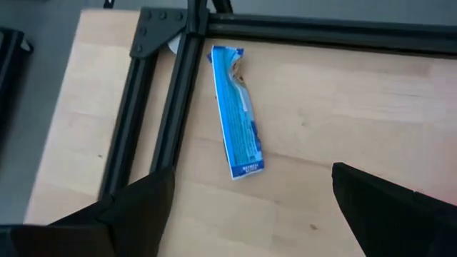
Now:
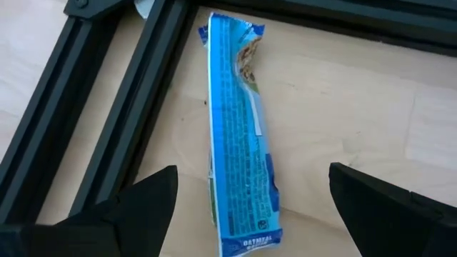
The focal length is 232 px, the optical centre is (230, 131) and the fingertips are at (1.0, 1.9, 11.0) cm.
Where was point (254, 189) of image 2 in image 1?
[246, 140]
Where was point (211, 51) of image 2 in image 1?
[214, 69]
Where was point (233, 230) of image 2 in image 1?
[237, 162]
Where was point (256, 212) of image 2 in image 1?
[248, 152]
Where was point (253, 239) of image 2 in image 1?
[248, 165]
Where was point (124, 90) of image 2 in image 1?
[170, 96]
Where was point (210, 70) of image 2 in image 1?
[215, 79]
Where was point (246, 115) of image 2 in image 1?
[237, 100]
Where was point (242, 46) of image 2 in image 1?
[232, 62]
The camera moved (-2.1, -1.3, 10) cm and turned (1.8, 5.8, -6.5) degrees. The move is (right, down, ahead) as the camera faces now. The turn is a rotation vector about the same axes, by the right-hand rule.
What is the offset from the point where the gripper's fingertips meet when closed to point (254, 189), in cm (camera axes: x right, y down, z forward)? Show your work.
Same point in image 1: (246, 140)
Lens distortion: small
Without the rotation = (246, 140) rotated by (-1.8, -5.8, 6.5) degrees = (221, 148)
Disparity in y = 148 - 189 = -41 px
Pixels from centre = 148 - 131 = 17 px
Depth = (focal length * move down - pixels from centre * move ahead) / disparity = (232 * (-1.3) - 17 * 10) / (-41) = (-301.6 - 170) / (-41) = -471.6 / (-41) = 11.5 cm
Right of the camera = (x - centre x) * depth / focal length = (254 - 230) * 11.5 / 232 = 1.2 cm
Down from the camera = (y - centre y) * depth / focal length = (189 - 131) * 11.5 / 232 = 2.9 cm
From the fingertips = (right, down, depth) - fingertips = (1.2, 2.9, 11.5) - (1.0, 1.9, 11.0) = (0.2, 1.0, 0.5) cm
Between the fingers? maybe
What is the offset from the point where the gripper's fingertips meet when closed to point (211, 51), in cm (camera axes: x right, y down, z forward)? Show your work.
Same point in image 1: (214, 69)
Lens distortion: small
Without the rotation = (214, 69) rotated by (-1.8, -5.8, 6.5) degrees = (197, 73)
Disparity in y = 73 - 51 = 22 px
Pixels from centre = 73 - 131 = -58 px
Depth = (focal length * move down - pixels from centre * move ahead) / disparity = (232 * (-1.3) - (-58) * 10) / 22 = (-301.6 - (-580)) / 22 = 278.4 / 22 = 12.7 cm
Right of the camera = (x - centre x) * depth / focal length = (211 - 230) * 12.7 / 232 = -1.0 cm
Down from the camera = (y - centre y) * depth / focal length = (51 - 131) * 12.7 / 232 = -4.4 cm
From the fingertips = (right, down, depth) - fingertips = (-1.0, -4.4, 12.7) - (1.0, 1.9, 11.0) = (-2.0, -6.3, 1.7) cm
Between the fingers? no
